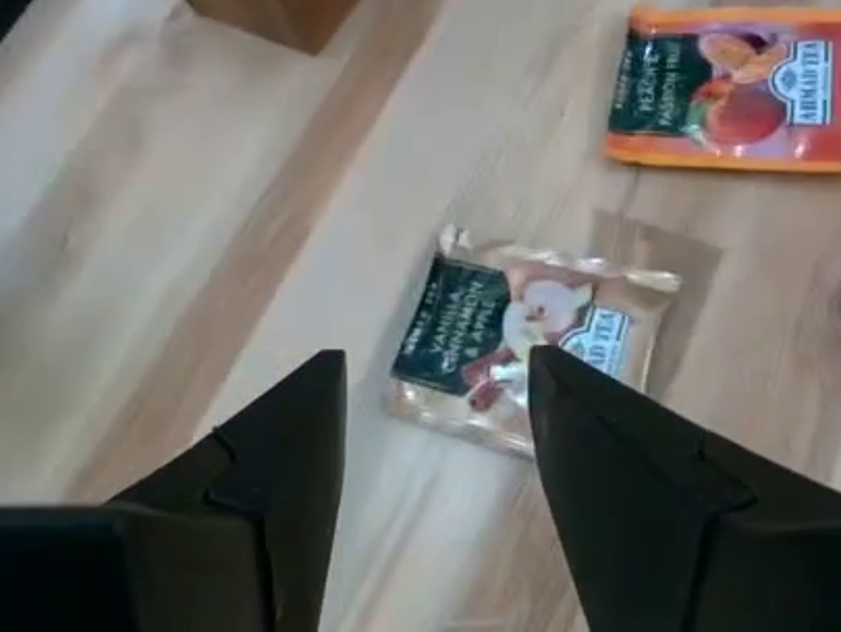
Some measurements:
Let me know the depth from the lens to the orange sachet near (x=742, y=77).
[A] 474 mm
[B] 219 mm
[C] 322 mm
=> B
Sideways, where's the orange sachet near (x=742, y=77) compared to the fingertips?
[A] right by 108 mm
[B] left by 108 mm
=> A
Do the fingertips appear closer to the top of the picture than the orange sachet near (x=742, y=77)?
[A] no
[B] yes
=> A
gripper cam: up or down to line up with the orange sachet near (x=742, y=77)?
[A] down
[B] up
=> B
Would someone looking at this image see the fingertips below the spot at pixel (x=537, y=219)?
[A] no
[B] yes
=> B
